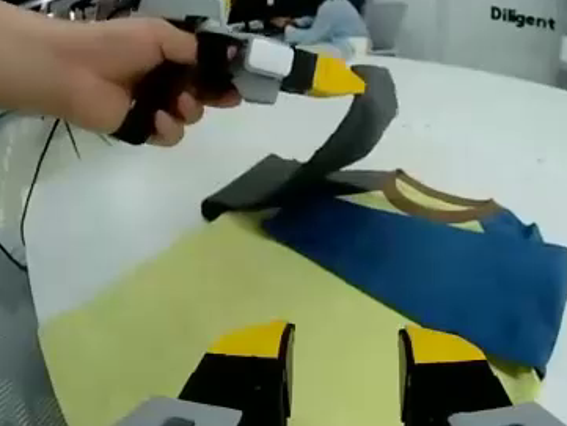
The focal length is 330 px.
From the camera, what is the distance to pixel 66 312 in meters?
0.274

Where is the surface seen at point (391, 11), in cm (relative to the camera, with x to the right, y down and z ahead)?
(70.7, -137.5, 188.9)

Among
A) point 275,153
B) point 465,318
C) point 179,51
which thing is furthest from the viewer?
point 275,153

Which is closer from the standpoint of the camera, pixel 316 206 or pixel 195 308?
pixel 195 308

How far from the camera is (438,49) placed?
2.161 m

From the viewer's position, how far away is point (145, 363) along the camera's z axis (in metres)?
0.228

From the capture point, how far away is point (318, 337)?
0.771 ft

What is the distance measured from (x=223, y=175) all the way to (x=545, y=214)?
416 mm

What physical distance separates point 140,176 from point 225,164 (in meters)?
0.142

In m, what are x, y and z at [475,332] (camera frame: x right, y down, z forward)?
(0.135, 0.093, 0.204)

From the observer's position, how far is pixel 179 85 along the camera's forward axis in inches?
8.57

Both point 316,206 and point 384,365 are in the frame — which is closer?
point 384,365

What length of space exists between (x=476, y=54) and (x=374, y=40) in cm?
85.2

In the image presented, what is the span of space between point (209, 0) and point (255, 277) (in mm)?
226

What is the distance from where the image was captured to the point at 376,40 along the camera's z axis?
2.076 metres

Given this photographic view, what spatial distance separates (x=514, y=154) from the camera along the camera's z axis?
405 millimetres

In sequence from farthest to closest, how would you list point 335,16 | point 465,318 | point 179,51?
point 335,16 > point 465,318 > point 179,51

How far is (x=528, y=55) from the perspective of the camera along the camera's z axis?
1758 millimetres

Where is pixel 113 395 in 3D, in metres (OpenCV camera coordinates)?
(-0.135, 0.141, 0.204)

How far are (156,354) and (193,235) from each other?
14.8cm

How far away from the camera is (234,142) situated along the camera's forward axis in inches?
21.54

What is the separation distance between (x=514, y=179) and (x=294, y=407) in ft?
1.223

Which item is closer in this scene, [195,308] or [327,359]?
[327,359]
